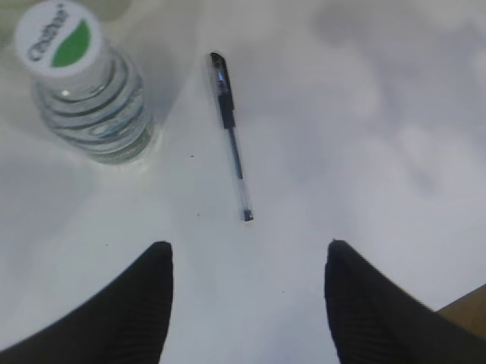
[request] On which side of the pen at (225,96) does the gripper appear in the picture, right or left?
[reply] Right.
[request] The location of the bottle at (89,98): how do I move the pen at (225,96) there, using the camera's left/right, up/down and forward/back? Report lengths in inches.
[reply] 2.1 inches to the left, 1.3 inches down, 6.4 inches back.
